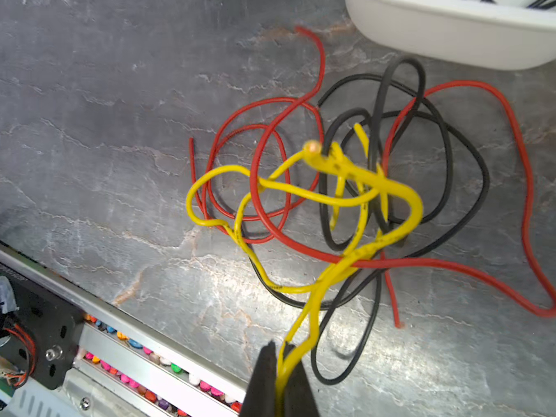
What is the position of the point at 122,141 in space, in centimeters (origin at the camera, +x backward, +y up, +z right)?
(-24.6, 5.7, -14.0)

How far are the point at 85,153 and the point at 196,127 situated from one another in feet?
0.383

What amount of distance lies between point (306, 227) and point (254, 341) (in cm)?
9.1

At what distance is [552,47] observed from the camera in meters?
0.134

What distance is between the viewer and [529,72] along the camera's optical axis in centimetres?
17.1

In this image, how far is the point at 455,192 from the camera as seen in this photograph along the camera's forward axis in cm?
18.0

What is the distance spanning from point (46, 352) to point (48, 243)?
0.299 ft

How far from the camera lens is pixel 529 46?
0.136 m

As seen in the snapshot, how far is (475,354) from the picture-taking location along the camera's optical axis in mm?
177

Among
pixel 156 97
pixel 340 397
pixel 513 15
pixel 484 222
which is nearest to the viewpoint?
pixel 513 15

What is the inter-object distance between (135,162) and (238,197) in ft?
0.333

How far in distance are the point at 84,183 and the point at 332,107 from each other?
232 mm

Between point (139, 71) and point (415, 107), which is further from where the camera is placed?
point (139, 71)

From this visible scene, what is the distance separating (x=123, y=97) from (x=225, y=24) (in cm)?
11.1

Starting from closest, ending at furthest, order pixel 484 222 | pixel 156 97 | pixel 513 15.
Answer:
pixel 513 15, pixel 484 222, pixel 156 97

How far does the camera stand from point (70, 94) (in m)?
0.262

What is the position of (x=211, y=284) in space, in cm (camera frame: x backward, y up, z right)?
(-22.2, -5.7, -5.3)

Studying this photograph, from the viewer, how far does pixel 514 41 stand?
5.28 inches

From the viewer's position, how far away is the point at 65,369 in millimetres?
252

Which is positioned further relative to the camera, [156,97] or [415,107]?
[156,97]

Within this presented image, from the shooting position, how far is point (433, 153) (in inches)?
7.22

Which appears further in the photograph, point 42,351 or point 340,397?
point 42,351

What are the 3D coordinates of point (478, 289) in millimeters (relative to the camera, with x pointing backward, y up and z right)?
(-176, -48, 127)
